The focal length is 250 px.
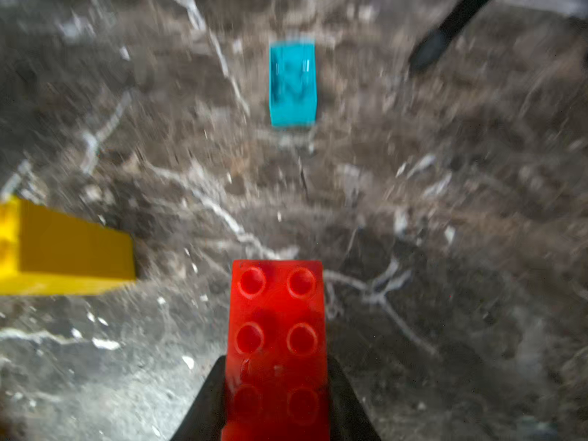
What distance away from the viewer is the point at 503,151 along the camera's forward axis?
184 mm

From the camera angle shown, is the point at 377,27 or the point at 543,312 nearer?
the point at 543,312

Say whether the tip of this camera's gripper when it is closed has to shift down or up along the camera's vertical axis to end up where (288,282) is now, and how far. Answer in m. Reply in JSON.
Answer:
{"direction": "up", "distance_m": 0.034}

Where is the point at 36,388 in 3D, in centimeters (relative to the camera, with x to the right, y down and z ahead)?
(-16.8, 10.2, 14.4)

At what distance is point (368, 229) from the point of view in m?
0.170

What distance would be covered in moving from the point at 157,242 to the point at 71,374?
0.095 meters

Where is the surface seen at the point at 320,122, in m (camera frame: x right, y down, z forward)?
(0.019, -0.068, 0.190)

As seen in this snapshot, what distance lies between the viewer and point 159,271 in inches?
6.40

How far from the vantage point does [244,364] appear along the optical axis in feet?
0.240

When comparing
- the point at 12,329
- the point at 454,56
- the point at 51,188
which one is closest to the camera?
the point at 12,329

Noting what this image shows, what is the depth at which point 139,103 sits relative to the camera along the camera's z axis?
0.195m

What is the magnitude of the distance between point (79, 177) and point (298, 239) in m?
0.176

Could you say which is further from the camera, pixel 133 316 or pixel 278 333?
pixel 133 316

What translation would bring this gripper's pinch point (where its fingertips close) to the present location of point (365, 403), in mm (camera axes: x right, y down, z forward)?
(49, 46, 52)

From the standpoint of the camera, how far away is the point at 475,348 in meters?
0.153

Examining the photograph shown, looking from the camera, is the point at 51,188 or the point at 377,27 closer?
the point at 51,188

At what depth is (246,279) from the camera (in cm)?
8.2

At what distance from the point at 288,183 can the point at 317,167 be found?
2.4 cm

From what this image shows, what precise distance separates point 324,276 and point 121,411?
14.9 cm

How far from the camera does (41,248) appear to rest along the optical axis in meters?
0.099

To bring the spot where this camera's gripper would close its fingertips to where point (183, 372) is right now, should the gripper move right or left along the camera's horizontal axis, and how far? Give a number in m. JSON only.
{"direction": "left", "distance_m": 0.061}

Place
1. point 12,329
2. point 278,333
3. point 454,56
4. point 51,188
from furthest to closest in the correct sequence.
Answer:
point 454,56 > point 51,188 > point 12,329 > point 278,333

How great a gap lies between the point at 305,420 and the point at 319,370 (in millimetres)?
13

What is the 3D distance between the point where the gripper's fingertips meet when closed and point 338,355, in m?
0.071

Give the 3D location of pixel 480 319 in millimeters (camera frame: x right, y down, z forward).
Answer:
(110, 56, 157)

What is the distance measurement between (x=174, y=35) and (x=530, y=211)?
0.297 m

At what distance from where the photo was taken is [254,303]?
0.260 feet
